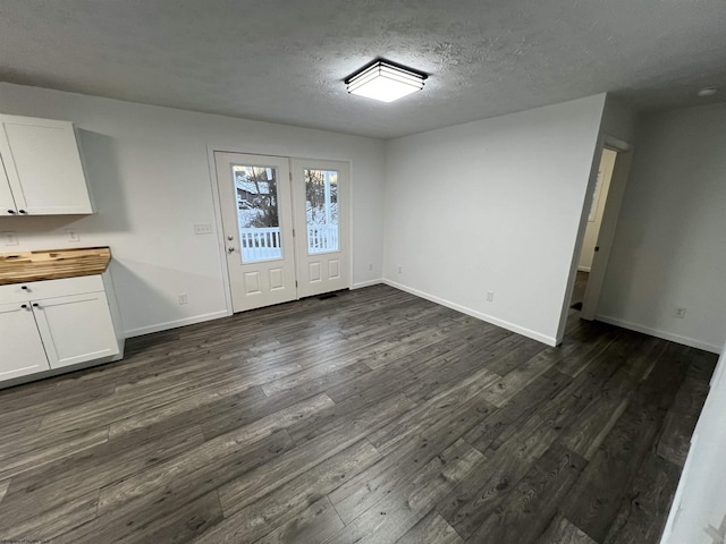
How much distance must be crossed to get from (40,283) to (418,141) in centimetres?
438

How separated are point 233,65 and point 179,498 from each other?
2688 millimetres

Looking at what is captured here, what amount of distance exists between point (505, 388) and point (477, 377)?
232 mm

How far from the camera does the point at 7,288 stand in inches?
84.4

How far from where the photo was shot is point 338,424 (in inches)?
78.9

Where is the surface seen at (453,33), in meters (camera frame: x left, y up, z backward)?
(-0.50, 1.31, -1.54)

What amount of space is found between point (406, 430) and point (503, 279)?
2254 mm

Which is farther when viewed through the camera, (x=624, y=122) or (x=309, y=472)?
(x=624, y=122)

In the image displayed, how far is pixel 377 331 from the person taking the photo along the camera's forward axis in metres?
3.36

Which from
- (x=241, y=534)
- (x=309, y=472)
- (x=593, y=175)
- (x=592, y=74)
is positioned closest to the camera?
(x=241, y=534)

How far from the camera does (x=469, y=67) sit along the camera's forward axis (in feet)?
6.43

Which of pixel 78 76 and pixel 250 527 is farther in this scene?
pixel 78 76

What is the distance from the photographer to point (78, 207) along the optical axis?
2.52 meters

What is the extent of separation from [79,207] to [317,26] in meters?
2.62

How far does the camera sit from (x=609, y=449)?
181 centimetres

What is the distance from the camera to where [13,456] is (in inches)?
68.5

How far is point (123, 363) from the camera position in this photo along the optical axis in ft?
8.80

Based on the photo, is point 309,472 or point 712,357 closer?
point 309,472

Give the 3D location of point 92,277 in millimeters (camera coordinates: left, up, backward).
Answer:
(2339, -44, -2430)

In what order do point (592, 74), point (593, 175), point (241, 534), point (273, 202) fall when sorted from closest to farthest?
point (241, 534)
point (592, 74)
point (593, 175)
point (273, 202)

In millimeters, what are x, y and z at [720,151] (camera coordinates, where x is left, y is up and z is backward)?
(-3415, 1153, -2682)

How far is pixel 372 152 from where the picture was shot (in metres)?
4.58

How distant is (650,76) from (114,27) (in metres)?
3.48
